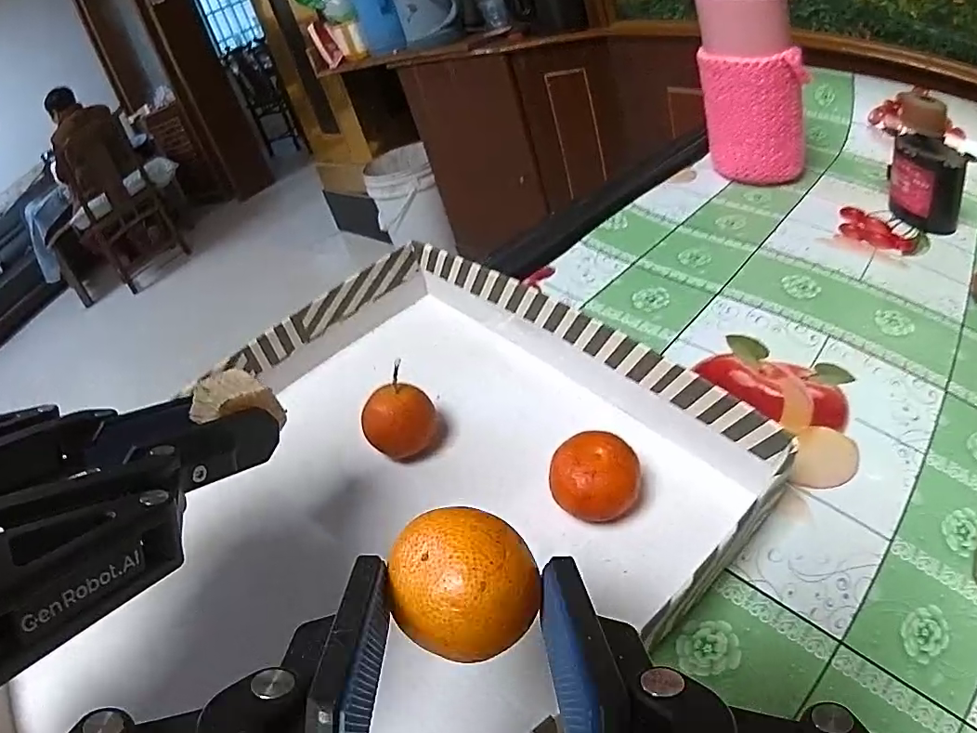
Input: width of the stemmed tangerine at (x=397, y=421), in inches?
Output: about 1.2 in
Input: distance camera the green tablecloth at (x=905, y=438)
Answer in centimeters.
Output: about 18.8 cm
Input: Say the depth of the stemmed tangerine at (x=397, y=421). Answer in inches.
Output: about 9.1 in
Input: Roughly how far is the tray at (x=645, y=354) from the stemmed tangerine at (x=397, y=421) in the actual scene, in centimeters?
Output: about 10.1 cm
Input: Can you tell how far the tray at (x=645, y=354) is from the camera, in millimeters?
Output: about 210 mm
